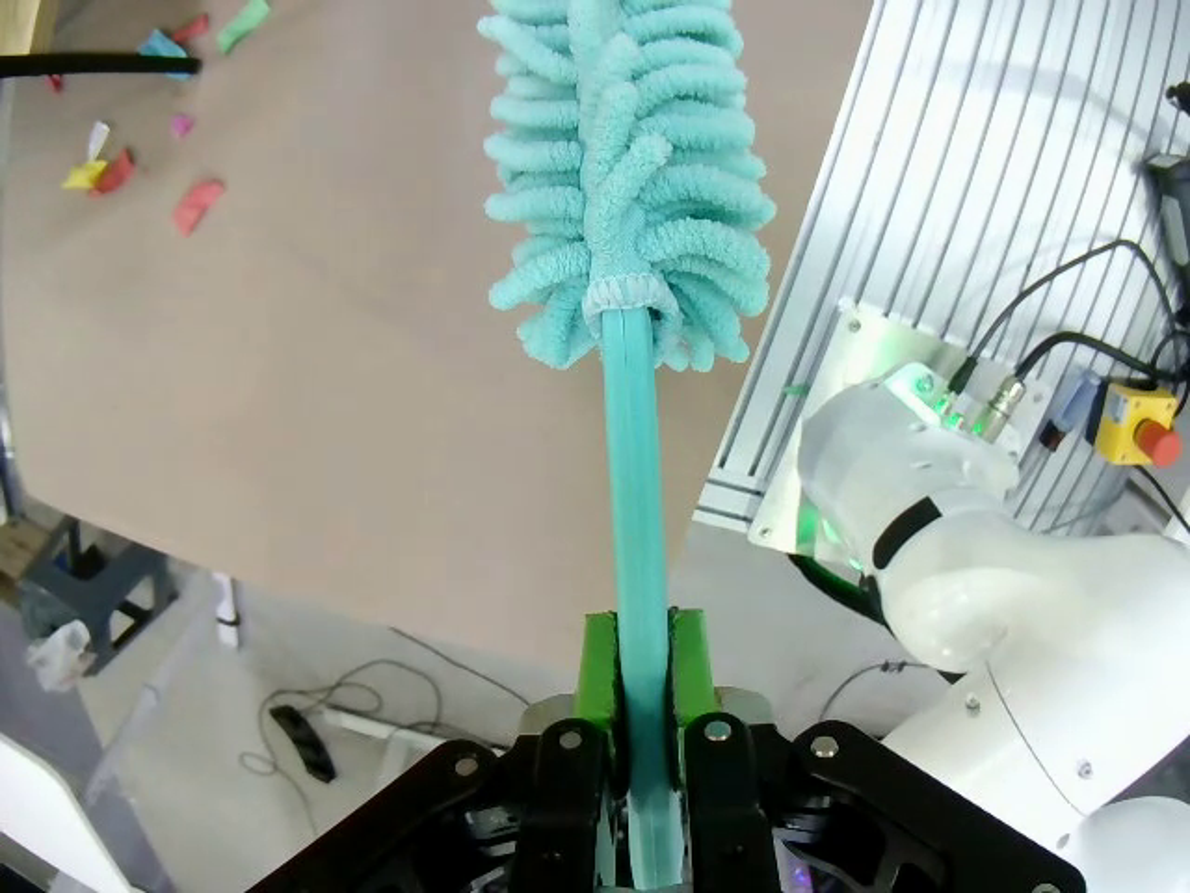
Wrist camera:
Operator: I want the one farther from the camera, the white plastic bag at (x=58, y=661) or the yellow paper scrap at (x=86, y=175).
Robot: The white plastic bag
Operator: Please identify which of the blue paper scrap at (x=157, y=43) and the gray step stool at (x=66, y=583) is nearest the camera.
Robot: The blue paper scrap
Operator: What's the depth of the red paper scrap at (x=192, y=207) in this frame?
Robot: 36.9 cm
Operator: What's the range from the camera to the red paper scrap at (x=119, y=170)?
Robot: 35.4 cm
